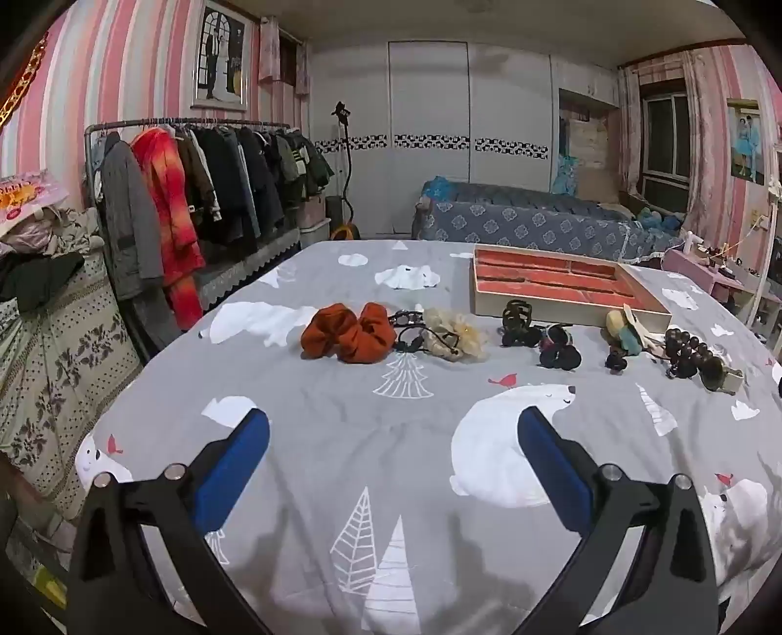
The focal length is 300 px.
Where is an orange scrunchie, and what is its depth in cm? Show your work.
Position in the image: (365, 338)
Endpoints: (302, 332), (395, 332)
Size in the image = 395 - 302 = 93 px
True size ≈ 9.7 cm
Distance from the camera = focal length × true size / size in the image = 300 × 9.7 / 93 = 31.3 cm
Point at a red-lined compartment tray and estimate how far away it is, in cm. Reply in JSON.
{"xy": [574, 289], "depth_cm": 45.9}
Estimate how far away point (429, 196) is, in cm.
248.7
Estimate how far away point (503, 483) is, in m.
0.18
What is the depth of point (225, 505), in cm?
6.4
